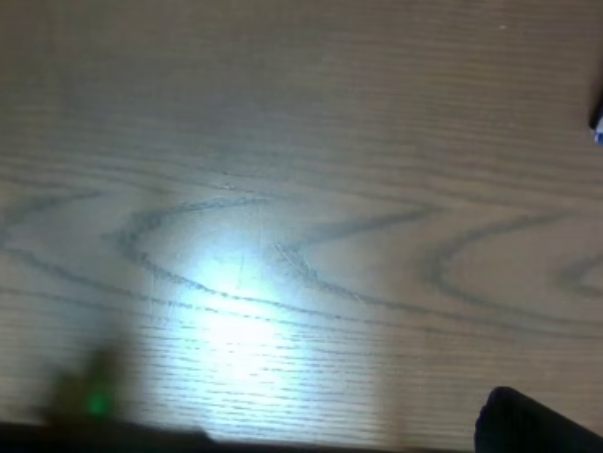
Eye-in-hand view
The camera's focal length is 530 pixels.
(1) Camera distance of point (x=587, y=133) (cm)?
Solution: Roughly 36.2 cm.
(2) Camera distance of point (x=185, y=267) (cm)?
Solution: Roughly 35.0 cm.
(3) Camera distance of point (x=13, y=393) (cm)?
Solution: Roughly 36.2 cm.
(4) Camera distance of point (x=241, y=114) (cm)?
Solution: Roughly 32.2 cm.
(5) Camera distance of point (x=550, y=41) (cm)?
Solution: Roughly 33.8 cm.
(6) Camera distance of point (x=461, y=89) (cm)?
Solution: Roughly 34.0 cm.
